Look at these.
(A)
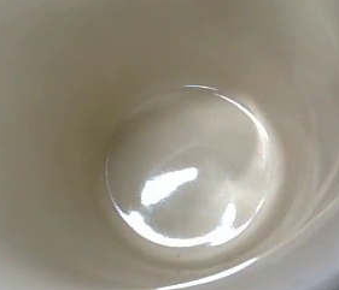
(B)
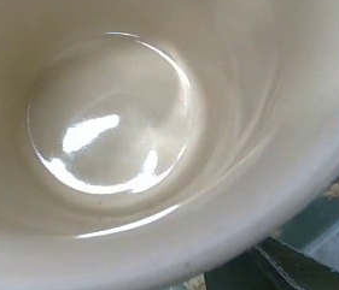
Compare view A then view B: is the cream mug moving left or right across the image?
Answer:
Left
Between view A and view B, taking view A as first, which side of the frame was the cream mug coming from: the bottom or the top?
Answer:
The bottom
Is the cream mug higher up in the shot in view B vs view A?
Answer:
Yes
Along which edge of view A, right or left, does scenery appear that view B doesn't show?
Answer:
Left
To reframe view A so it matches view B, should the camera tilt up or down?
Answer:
Down
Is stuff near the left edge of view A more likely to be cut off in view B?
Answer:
Yes
